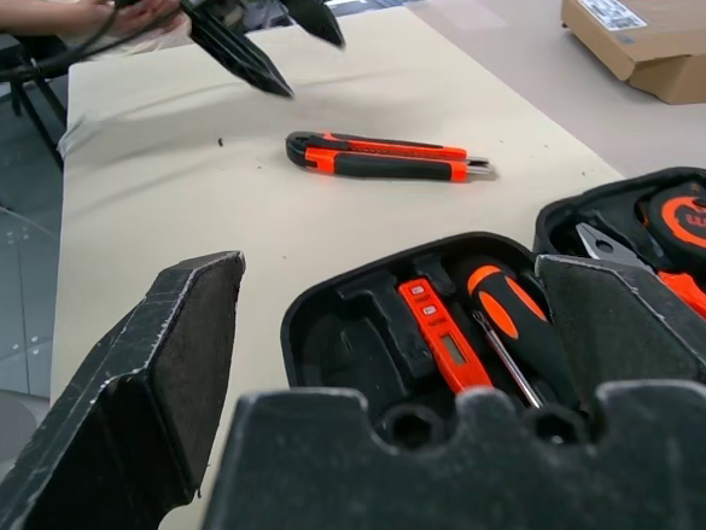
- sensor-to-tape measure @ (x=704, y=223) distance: 266 millimetres.
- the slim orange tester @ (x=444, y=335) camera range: 231 millimetres.
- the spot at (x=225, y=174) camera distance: 372 millimetres.
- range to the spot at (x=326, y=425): 51 millimetres.
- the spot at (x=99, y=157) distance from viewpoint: 410 millimetres.
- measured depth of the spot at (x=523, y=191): 320 millimetres.
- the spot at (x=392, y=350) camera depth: 237 millimetres.
